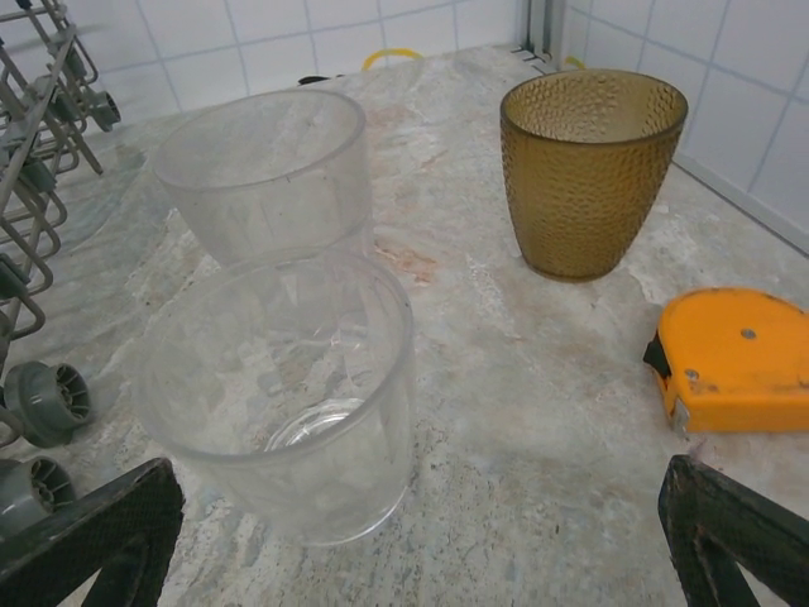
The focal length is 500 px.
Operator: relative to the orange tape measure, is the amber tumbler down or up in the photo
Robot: up
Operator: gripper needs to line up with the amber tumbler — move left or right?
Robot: right
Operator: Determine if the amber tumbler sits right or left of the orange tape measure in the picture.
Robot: left
